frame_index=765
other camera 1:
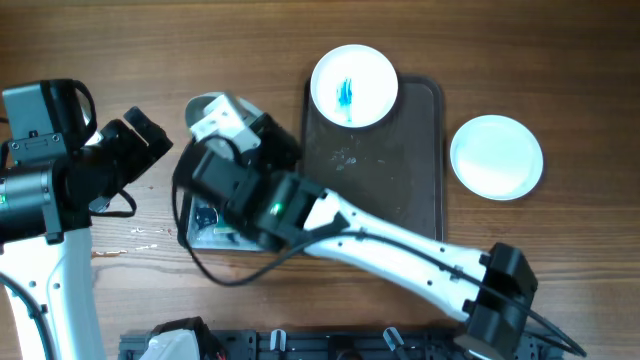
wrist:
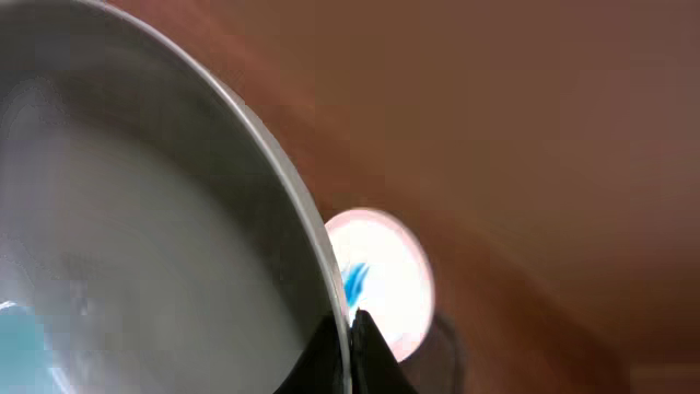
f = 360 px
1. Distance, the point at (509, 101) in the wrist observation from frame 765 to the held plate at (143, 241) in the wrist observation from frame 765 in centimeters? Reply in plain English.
The vector from the point at (509, 101) in the wrist observation from frame 765 to the held plate at (143, 241) in the wrist observation from frame 765 has a length of 47.6 cm.
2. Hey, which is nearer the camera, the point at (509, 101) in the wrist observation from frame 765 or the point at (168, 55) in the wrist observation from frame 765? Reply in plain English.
Comparing the point at (509, 101) in the wrist observation from frame 765 with the point at (168, 55) in the wrist observation from frame 765, the nearer to the camera is the point at (168, 55) in the wrist observation from frame 765.
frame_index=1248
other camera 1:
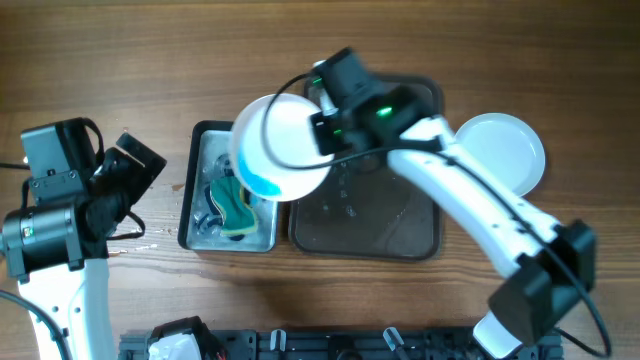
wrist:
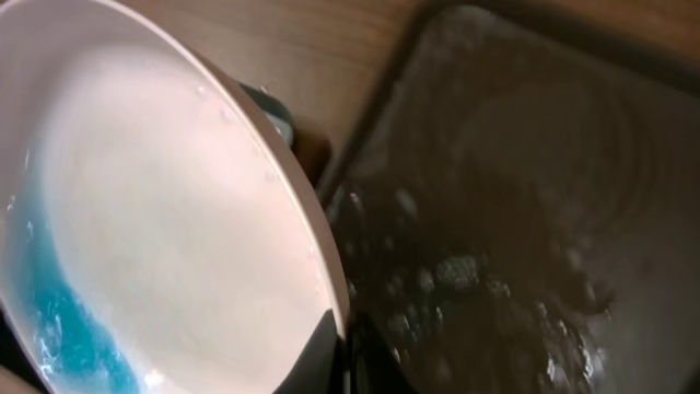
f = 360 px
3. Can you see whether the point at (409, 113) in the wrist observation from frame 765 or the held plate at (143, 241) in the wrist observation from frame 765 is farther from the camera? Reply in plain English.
Depth comparison of the point at (409, 113) in the wrist observation from frame 765 and the held plate at (143, 241) in the wrist observation from frame 765: the farther is the point at (409, 113) in the wrist observation from frame 765.
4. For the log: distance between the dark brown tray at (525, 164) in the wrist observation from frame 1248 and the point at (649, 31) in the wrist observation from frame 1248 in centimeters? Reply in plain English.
The real-world distance between the dark brown tray at (525, 164) in the wrist observation from frame 1248 and the point at (649, 31) in the wrist observation from frame 1248 is approximately 13.2 cm.
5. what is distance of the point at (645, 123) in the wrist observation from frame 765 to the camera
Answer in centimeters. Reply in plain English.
The point at (645, 123) in the wrist observation from frame 765 lies at roughly 44.2 cm from the camera.
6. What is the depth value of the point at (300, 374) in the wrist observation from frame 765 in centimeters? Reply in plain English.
The distance between the lens and the point at (300, 374) in the wrist observation from frame 765 is 6.1 cm.
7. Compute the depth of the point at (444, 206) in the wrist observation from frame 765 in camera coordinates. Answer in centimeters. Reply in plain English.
The distance between the lens and the point at (444, 206) in the wrist observation from frame 765 is 63.9 cm.
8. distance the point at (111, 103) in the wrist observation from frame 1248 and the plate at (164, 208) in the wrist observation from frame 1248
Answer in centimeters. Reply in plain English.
From the point at (111, 103) in the wrist observation from frame 1248 to the plate at (164, 208) in the wrist observation from frame 1248 it is 3.8 cm.
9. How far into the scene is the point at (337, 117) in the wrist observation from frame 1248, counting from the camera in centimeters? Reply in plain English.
In camera coordinates, the point at (337, 117) in the wrist observation from frame 1248 has a depth of 28.0 cm.
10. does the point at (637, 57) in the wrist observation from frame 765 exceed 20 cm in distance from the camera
Yes.
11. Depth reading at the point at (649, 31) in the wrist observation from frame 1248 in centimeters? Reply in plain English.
Seen from the camera, the point at (649, 31) in the wrist observation from frame 1248 lies at a depth of 25.6 cm.
